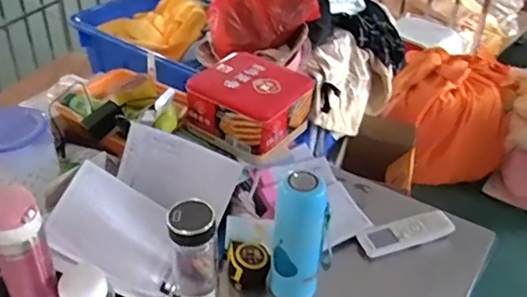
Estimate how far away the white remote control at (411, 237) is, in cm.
86.8
